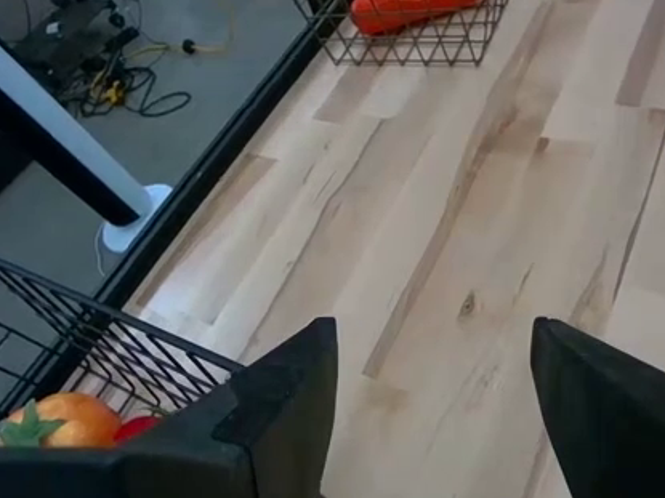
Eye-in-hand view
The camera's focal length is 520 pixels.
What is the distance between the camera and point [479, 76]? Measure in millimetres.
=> Around 453 mm.
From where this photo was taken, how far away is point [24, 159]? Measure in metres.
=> Estimated at 2.52 m.
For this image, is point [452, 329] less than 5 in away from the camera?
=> no
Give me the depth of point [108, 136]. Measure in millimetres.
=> Approximately 2404 mm.
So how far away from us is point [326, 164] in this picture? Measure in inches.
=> I'd estimate 18 in.
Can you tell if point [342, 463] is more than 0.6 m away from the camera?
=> no
